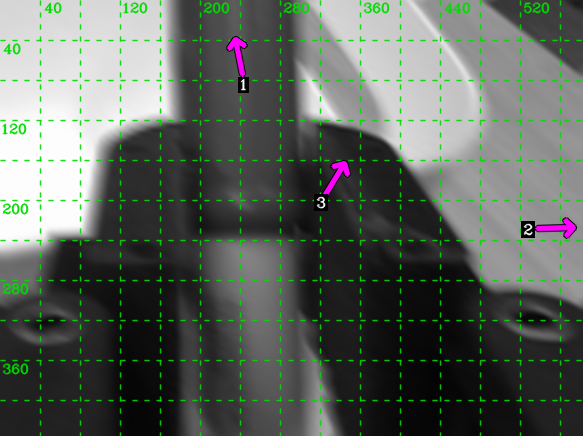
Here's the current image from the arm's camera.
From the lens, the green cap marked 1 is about 9.9 centimeters away.
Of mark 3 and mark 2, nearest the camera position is mark 3.
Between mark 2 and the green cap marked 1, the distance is 36.3 centimeters.
